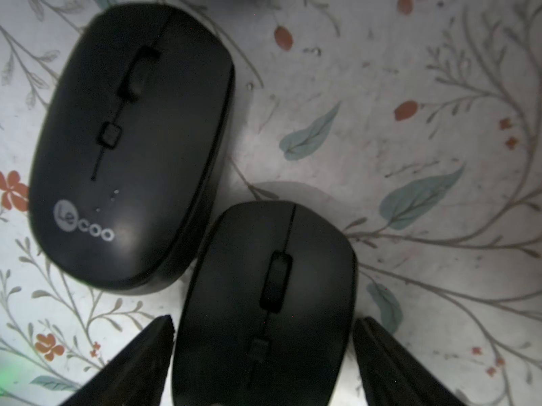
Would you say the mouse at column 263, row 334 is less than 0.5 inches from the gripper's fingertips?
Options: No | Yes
No
